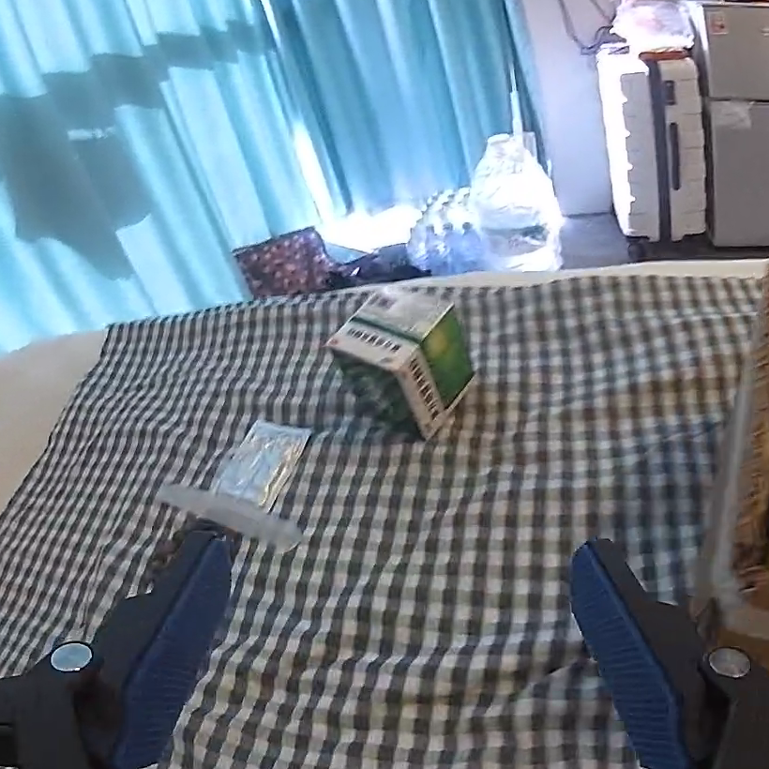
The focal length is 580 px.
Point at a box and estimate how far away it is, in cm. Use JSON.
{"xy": [404, 355], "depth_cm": 42.4}
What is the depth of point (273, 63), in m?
1.909
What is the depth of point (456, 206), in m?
1.854
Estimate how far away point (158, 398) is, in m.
0.623
